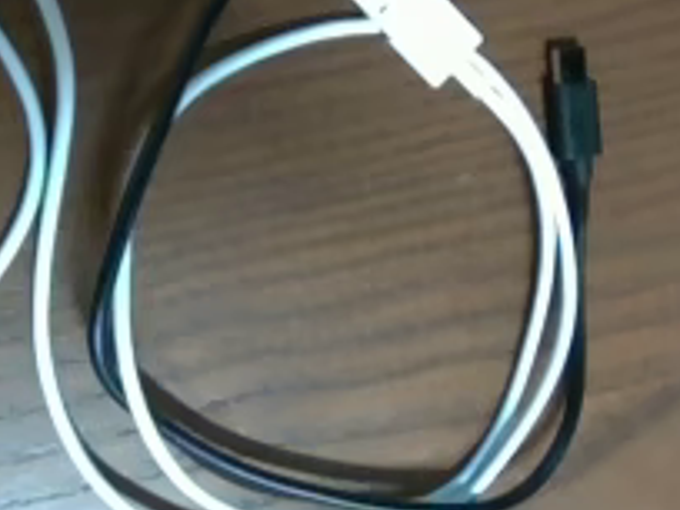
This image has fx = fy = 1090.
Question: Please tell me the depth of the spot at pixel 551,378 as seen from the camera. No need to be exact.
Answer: ~24 cm

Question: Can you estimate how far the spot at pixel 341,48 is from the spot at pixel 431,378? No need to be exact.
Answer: ~7 cm

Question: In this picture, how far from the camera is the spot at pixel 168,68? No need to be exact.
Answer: ~21 cm

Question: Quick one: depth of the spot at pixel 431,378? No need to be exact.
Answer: ~23 cm

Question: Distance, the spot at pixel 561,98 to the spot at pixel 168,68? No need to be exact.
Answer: ~8 cm

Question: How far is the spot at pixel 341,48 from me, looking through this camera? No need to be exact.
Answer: ~22 cm

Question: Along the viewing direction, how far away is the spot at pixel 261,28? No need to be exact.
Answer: ~21 cm

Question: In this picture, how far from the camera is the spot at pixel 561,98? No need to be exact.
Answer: ~23 cm

